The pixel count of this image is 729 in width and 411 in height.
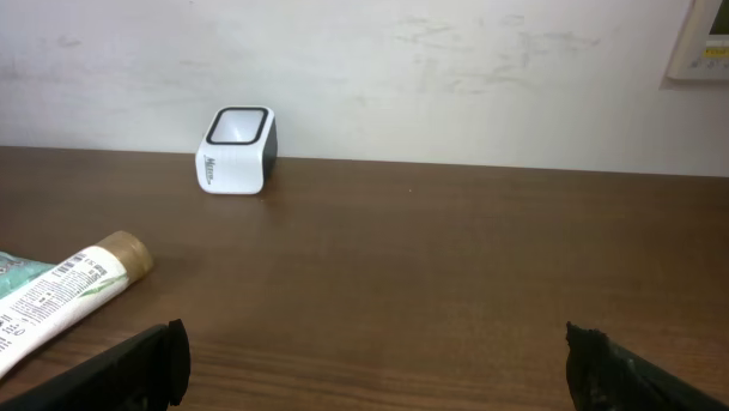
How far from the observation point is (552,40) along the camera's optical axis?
52.0cm

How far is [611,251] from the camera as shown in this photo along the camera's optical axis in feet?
1.370

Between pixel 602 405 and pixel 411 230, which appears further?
pixel 411 230

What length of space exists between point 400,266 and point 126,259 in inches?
10.05

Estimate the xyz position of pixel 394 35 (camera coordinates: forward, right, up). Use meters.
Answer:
(0.544, 0.042, 0.238)

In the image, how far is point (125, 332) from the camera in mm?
321

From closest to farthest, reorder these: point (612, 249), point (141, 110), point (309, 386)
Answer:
point (309, 386)
point (612, 249)
point (141, 110)

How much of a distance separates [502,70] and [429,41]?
4.38 inches

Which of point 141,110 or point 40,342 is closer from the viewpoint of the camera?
point 40,342

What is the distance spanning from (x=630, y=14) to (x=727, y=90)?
7.03 inches

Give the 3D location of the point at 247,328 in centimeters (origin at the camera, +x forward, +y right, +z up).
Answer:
(32.4, -9.8, -10.3)

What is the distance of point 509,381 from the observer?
0.911 ft

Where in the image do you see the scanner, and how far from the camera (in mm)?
[237,149], 510 mm

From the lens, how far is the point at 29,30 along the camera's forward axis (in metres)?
0.602

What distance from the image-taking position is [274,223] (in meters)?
0.470

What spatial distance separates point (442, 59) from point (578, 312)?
0.377 meters

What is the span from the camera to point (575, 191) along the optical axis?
1.773 ft

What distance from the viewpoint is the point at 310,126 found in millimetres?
622

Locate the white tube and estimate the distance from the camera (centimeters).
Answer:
(60,291), 30.6 centimeters
